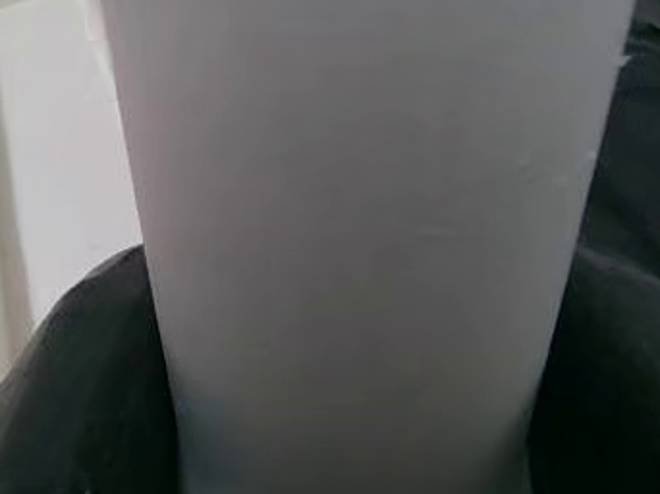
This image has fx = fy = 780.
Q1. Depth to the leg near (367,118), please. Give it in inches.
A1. 2.1 in

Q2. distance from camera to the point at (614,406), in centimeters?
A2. 6.4 cm

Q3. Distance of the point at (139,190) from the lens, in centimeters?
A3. 6.2 cm

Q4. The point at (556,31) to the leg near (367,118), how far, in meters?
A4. 0.014 m

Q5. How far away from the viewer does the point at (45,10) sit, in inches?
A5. 11.1 in

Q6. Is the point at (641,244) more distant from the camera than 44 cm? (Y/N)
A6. N

